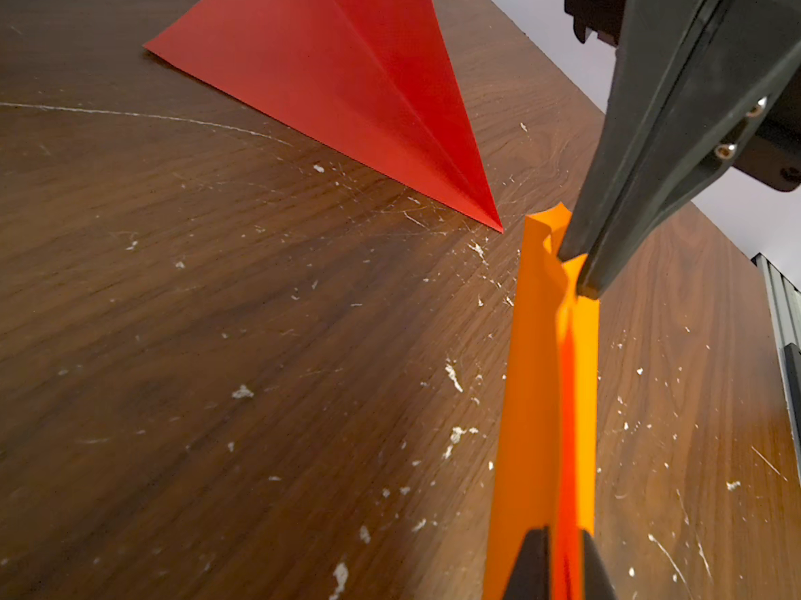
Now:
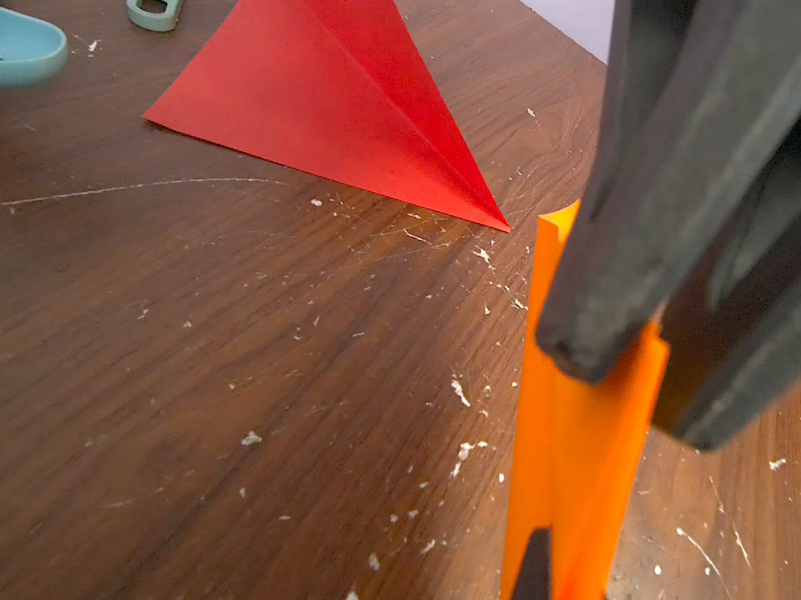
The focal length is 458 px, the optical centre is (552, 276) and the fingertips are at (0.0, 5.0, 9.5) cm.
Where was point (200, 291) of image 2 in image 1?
[195, 233]
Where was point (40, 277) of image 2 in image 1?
[17, 186]
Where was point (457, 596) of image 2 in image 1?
[447, 578]
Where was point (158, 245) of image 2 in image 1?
[152, 178]
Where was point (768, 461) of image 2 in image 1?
[725, 482]
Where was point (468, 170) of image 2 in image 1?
[470, 167]
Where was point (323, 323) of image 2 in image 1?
[321, 288]
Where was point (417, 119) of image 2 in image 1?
[421, 109]
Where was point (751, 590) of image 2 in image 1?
[712, 599]
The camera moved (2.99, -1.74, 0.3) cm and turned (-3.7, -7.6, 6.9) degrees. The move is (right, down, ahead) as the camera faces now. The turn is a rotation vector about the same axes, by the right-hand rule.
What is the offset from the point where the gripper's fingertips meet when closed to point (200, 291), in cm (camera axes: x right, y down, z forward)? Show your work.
In image 1: (195, 233)
Lens distortion: small
Corrected for the turn = (195, 233) rotated by (3.7, 7.6, -6.9) degrees = (279, 244)
Shift in x = 279 - 200 = 79 px
Pixels from centre = 279 - 552 = -273 px
Depth = (focal length * move right - pixels from centre * move ahead) / shift = (458 * 2.99 - (-273) * 0.3) / 79 = (1369.42 - (-81.9)) / 79 = 1451.32 / 79 = 18.4 cm
Right of the camera = (x - centre x) * depth / focal length = (200 - 552) * 18.4 / 458 = -14.1 cm
Down from the camera = (y - centre y) * depth / focal length = (291 - 276) * 18.4 / 458 = 0.6 cm
Offset = (right, down, depth) - fingertips = (-14.1, 0.6, 18.4) - (0.0, 5.0, 9.5) = (-14.1, -4.4, 8.9) cm
Between the fingers? no
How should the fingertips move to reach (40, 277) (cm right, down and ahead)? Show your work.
In image 1: (17, 186)
Lens distortion: small
Corrected for the turn = (17, 186) rotated by (3.7, 7.6, -6.9) degrees = (131, 223)
Shift in x = 131 - 40 = 91 px
Pixels from centre = 131 - 552 = -421 px
Depth = (focal length * move right - pixels from centre * move ahead) / shift = (458 * 2.99 - (-421) * 0.3) / 91 = (1369.42 - (-126.3)) / 91 = 1495.72 / 91 = 16.4 cm
Right of the camera = (x - centre x) * depth / focal length = (40 - 552) * 16.4 / 458 = -18.3 cm
Down from the camera = (y - centre y) * depth / focal length = (277 - 276) * 16.4 / 458 = 0.0 cm
Offset = (right, down, depth) - fingertips = (-18.3, 0.0, 16.4) - (0.0, 5.0, 9.5) = (-18.3, -5.0, 6.9) cm
Between the fingers? no
